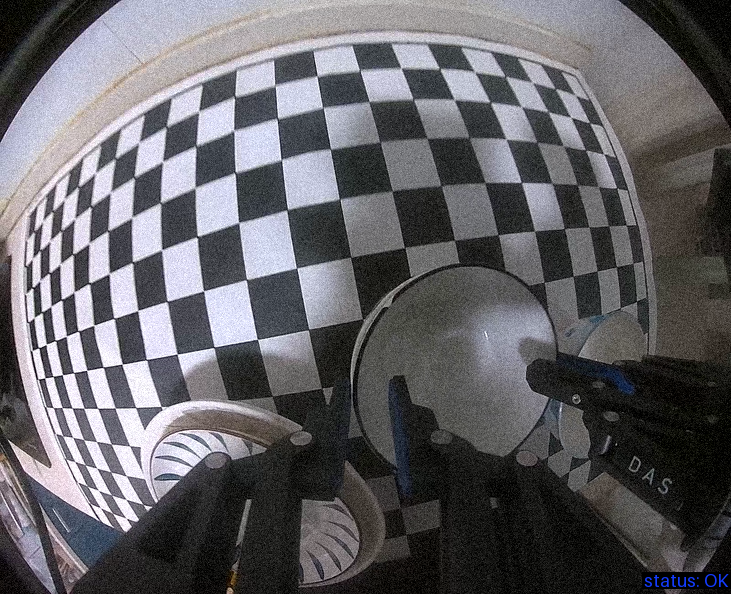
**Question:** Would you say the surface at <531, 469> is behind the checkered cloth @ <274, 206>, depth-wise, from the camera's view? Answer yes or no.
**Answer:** No

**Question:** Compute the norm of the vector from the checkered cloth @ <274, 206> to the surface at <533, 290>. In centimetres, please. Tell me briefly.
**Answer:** approx 24.5 centimeters

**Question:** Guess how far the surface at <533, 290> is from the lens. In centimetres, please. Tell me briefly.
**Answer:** 23.2 centimeters or so.

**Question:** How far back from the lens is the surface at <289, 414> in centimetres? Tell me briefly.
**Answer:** Roughly 22.4 centimeters from the viewpoint.

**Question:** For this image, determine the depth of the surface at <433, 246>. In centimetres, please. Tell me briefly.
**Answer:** The camera is 22.2 centimeters from the surface at <433, 246>.

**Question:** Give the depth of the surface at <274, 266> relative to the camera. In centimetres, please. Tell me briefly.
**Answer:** Around 21.5 centimeters.

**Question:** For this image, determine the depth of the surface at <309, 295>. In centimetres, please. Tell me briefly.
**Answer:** 21.9 centimeters from the camera.

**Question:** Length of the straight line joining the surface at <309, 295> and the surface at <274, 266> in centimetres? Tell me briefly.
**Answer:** ~3.8 centimeters

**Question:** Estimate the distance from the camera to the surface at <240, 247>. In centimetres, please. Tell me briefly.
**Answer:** Looks like 21.2 centimeters.

